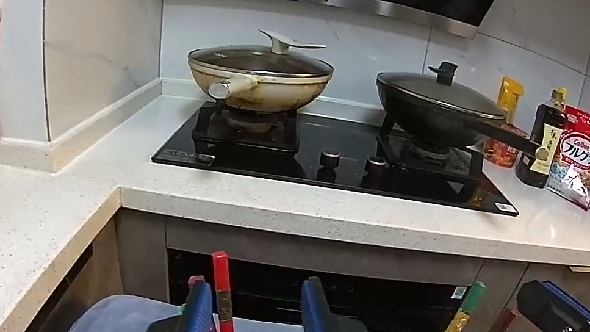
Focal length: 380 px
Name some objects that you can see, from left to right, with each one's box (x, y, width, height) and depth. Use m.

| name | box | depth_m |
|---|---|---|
| black gas stove | [153, 103, 365, 112] | 0.702 |
| black frying pan | [376, 62, 169, 94] | 0.702 |
| dark sauce bottle | [515, 87, 52, 101] | 0.734 |

